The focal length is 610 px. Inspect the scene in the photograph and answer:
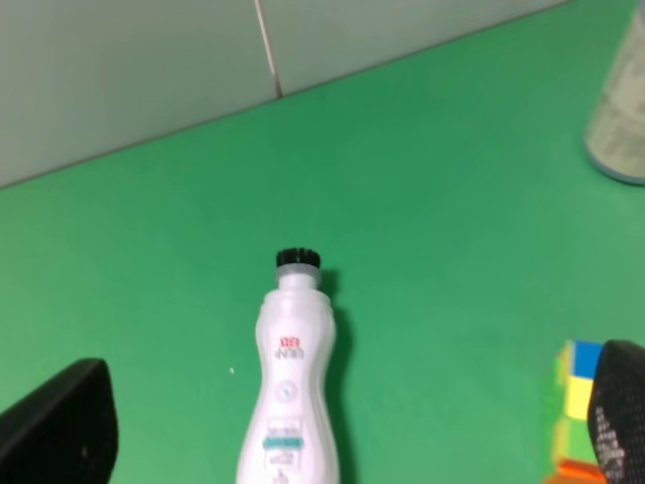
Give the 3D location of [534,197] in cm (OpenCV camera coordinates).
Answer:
(13.3, -3.1, 39.6)

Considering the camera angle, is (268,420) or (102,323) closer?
(268,420)

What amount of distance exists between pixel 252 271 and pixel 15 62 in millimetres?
229

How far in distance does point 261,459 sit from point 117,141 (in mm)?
333

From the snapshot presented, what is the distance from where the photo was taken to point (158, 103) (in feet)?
1.609

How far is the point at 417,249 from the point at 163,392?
0.175 m

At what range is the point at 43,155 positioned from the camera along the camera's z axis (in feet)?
1.619

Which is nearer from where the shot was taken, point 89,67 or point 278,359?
point 278,359

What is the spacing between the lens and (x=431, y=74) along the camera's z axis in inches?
19.56

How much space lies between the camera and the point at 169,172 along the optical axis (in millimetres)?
474

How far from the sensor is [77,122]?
483mm

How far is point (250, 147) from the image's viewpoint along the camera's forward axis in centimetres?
47.7

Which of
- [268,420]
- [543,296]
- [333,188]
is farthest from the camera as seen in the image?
[333,188]

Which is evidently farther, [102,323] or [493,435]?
[102,323]

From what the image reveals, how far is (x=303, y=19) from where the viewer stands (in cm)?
47.5

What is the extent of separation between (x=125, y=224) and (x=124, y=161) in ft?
0.226

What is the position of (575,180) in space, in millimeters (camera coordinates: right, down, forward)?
(161, -42, 399)

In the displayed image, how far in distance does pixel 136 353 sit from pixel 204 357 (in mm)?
44

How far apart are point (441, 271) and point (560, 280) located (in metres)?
0.067

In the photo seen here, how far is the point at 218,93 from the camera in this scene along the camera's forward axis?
499 mm

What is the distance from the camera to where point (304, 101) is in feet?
1.646

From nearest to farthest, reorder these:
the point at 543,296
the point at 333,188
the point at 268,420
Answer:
1. the point at 268,420
2. the point at 543,296
3. the point at 333,188

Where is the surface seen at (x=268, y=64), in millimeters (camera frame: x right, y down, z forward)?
(-48, -147, 496)
